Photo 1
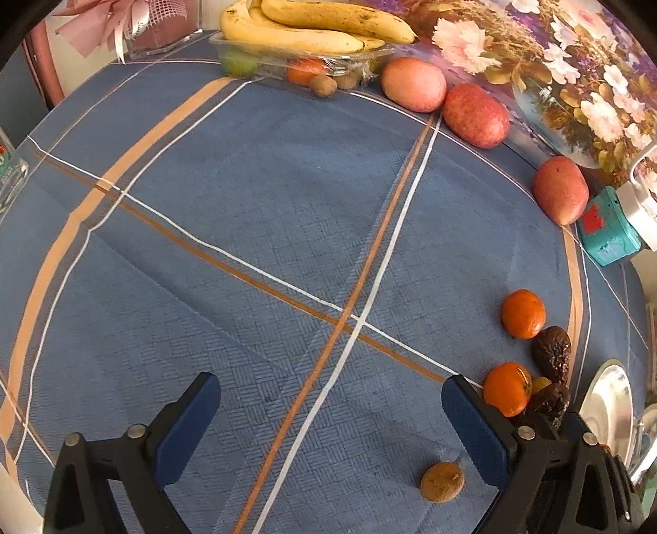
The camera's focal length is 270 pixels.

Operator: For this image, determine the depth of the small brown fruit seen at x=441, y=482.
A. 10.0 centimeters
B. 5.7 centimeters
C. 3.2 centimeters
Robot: A
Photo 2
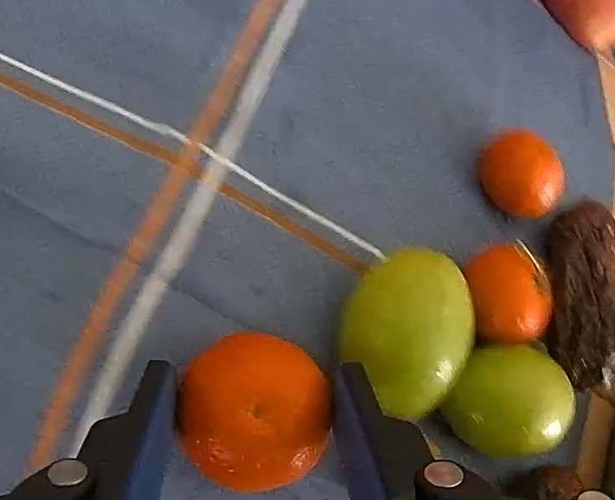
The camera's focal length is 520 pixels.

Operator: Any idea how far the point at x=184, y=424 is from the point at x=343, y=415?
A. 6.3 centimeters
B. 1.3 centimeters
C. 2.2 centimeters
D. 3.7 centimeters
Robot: D
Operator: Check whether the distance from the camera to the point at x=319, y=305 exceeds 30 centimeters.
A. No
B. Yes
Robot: A
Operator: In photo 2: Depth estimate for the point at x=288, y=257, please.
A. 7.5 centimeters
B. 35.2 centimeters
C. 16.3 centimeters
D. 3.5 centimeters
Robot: C
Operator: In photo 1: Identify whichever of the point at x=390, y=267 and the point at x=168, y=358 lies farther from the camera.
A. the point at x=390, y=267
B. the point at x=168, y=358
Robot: A
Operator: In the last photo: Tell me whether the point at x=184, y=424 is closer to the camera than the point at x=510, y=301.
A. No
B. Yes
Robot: B
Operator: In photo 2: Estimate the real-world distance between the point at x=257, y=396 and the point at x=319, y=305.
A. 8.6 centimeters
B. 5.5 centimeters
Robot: B
